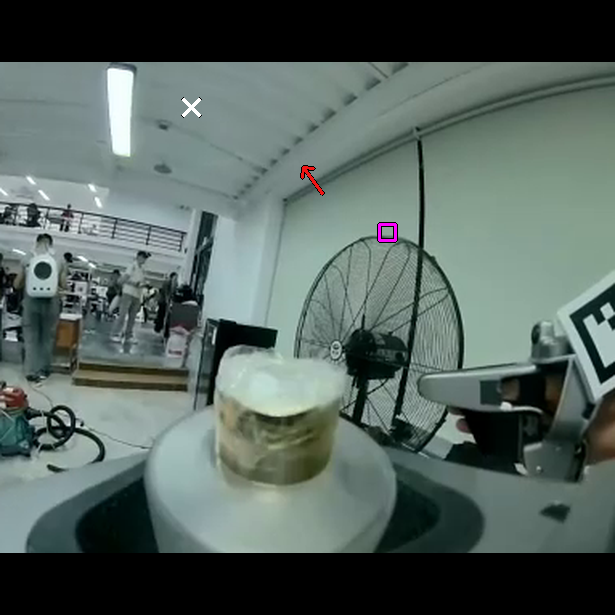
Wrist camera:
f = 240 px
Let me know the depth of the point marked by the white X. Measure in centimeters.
176 centimeters
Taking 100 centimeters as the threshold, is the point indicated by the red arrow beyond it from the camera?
yes
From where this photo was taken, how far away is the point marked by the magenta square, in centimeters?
176 centimeters
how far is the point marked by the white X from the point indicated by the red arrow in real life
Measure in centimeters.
122 centimeters
